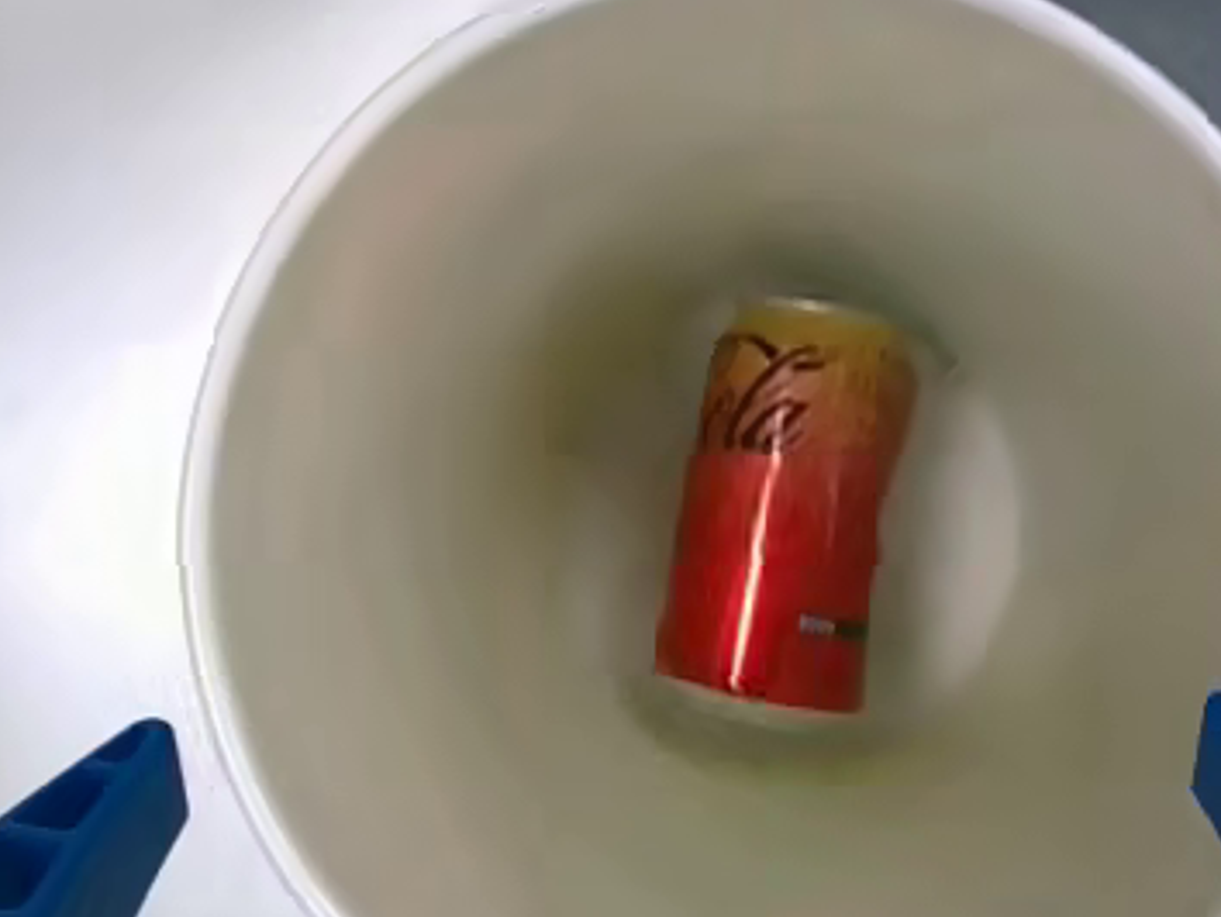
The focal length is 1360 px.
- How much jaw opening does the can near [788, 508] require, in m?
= 0.057
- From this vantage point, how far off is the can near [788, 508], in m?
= 0.381
